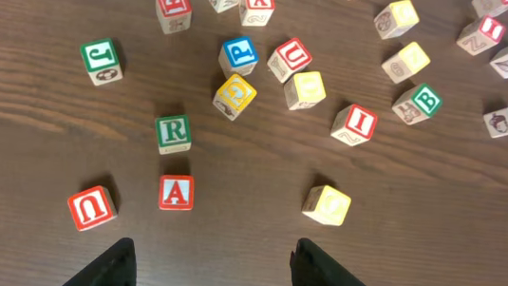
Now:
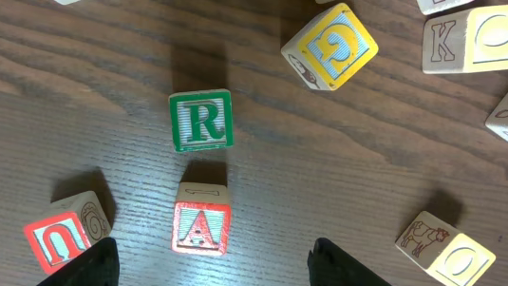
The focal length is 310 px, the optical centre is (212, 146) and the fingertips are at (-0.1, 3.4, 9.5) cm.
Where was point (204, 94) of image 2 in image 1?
[173, 117]
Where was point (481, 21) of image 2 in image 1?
[301, 79]
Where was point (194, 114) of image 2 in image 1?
[169, 127]
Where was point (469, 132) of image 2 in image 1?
[323, 140]
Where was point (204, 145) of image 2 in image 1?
[175, 143]
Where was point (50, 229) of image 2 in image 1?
[84, 198]
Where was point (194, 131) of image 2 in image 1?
[169, 136]
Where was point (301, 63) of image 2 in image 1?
[221, 102]
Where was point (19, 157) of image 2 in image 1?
[62, 169]
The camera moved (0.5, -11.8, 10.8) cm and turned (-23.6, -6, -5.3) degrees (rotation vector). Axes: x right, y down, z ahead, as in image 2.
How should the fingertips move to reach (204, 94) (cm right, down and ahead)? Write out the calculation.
In image 1: (173, 117)
Lens distortion: small
Corrected for the turn = (173, 117) rotated by (23.6, 6, 5.3) degrees = (213, -27)
Shift in y = -27 - 94 = -121 px
Pixels from centre = -27 - 146 = -173 px
Depth = (focal length · move down - pixels from centre · move ahead) / shift = (310 · (-11.8) - (-173) · 10.8) / (-121) = (-3658 - (-1868.4)) / (-121) = -1789.6 / (-121) = 14.8 cm
Right of the camera = (x - centre x) · depth / focal length = (204 - 212) · 14.8 / 310 = -0.4 cm
Down from the camera = (y - centre y) · depth / focal length = (94 - 146) · 14.8 / 310 = -2.5 cm
Offset = (right, down, depth) - fingertips = (-0.4, -2.5, 14.8) - (-0.1, 3.4, 9.5) = (-0.3, -5.9, 5.3) cm
Between the fingers? no
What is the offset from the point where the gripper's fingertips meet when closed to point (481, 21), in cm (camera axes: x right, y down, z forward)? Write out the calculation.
In image 1: (301, 79)
Lens distortion: small
Corrected for the turn = (301, 79) rotated by (23.6, 6, 5.3) degrees = (374, -71)
Shift in x = 374 - 481 = -107 px
Pixels from centre = 374 - 212 = 162 px
Depth = (focal length · move right - pixels from centre · move ahead) / shift = (310 · 0.5 - 162 · 10.8) / (-107) = (155 - 1749.6) / (-107) = -1594.6 / (-107) = 14.9 cm
Right of the camera ≈ 13.2 cm
Down from the camera ≈ -6.2 cm
Offset = (right, down, depth) - fingertips = (13.2, -6.2, 14.9) - (-0.1, 3.4, 9.5) = (13.3, -9.6, 5.4) cm
Between the fingers? no
